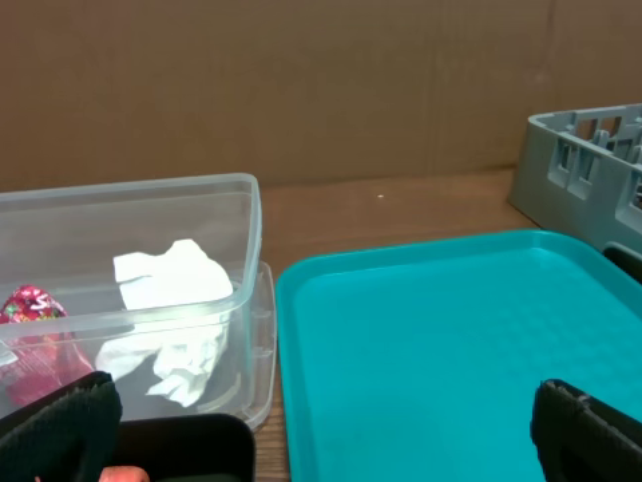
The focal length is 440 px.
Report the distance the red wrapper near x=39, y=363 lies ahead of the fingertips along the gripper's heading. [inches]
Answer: 4.3 inches
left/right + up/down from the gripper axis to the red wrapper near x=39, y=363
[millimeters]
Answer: Left: 155 millimeters / down: 89 millimeters
